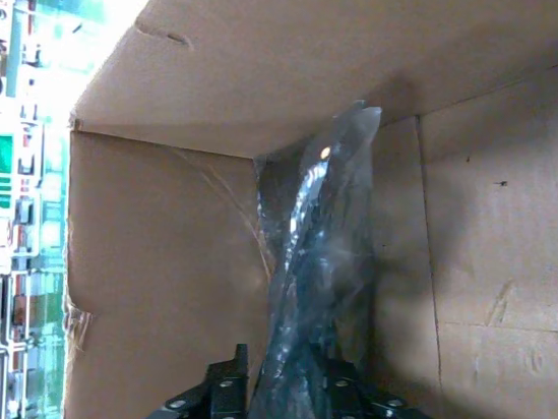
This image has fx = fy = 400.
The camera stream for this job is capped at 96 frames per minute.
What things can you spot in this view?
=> I can see a cardboard box, a clear plastic bag, black gripper fingers, and a bright, cluttered area with green and white parts on the left.
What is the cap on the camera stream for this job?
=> The camera stream is capped at 96 frames per minute.
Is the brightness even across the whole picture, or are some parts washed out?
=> It is uneven, with the left edge brightly washed out while the rest is dimmer.
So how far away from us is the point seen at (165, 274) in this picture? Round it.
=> 24 cm.
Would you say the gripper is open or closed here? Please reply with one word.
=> Open
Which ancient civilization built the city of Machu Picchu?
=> Machu Picchu was built by the Inca civilization.
